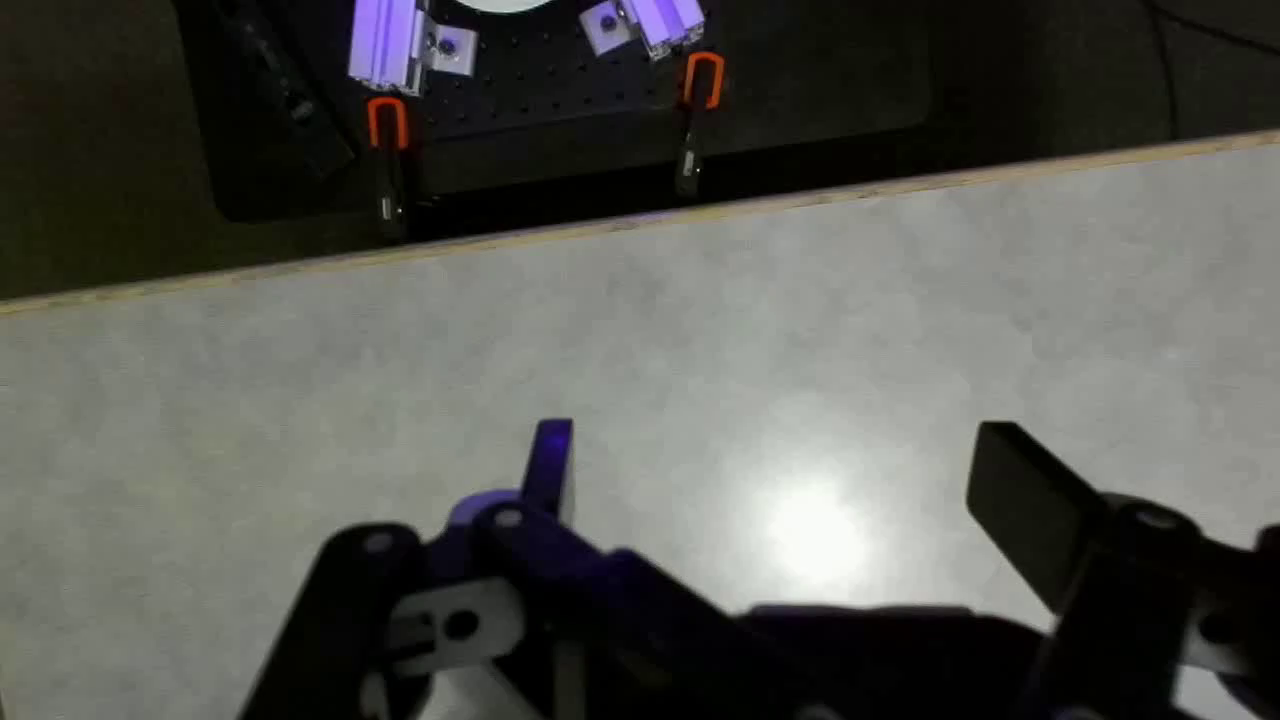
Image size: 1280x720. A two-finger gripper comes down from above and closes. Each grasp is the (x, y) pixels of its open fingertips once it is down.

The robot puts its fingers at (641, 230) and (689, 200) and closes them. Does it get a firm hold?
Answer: No

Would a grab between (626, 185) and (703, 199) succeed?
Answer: No

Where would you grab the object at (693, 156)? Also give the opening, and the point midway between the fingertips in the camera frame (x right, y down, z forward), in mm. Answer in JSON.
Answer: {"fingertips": [[663, 126], [723, 136]], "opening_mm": 51, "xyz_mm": [45, -195, 616]}

